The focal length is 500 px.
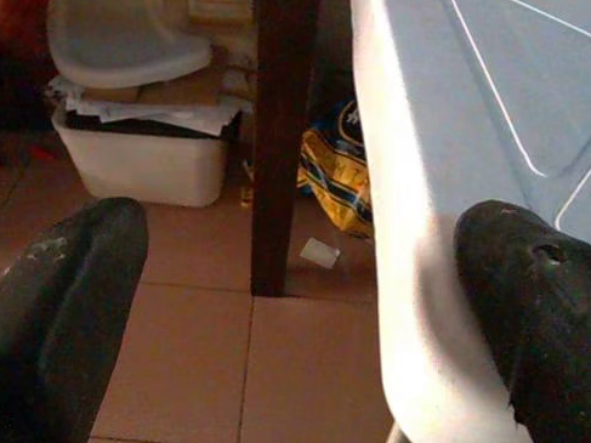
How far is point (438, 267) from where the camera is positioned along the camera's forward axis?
115 millimetres

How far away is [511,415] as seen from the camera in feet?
0.321

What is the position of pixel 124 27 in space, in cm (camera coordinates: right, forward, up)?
(-31.7, 88.8, 36.0)

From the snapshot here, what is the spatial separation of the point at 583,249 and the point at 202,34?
2.986 ft

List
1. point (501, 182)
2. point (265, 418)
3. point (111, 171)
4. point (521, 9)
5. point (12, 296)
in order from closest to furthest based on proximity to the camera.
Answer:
point (12, 296), point (501, 182), point (521, 9), point (265, 418), point (111, 171)

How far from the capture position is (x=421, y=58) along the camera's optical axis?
0.591ft

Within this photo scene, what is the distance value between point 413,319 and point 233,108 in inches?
30.09

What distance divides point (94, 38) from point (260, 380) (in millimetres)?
663

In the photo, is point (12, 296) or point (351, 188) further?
point (351, 188)

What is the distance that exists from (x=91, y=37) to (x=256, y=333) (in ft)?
1.981

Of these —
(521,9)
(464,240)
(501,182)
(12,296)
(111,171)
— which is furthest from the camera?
(111,171)

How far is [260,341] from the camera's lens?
83.8 cm

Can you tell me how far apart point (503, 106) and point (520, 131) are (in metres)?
0.013

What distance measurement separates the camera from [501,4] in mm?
210

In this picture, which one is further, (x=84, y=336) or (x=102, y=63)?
(x=102, y=63)

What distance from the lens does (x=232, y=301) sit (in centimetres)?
87.4

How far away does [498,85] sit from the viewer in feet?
0.548

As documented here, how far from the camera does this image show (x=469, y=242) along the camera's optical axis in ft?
0.319

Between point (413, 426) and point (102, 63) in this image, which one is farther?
point (102, 63)

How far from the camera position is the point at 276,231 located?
2.458 ft

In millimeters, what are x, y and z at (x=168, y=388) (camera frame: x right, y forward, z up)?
(-199, 778, -261)

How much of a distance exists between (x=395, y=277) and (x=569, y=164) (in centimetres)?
6.0

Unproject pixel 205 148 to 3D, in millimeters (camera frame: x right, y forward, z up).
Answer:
(-156, 853, 126)
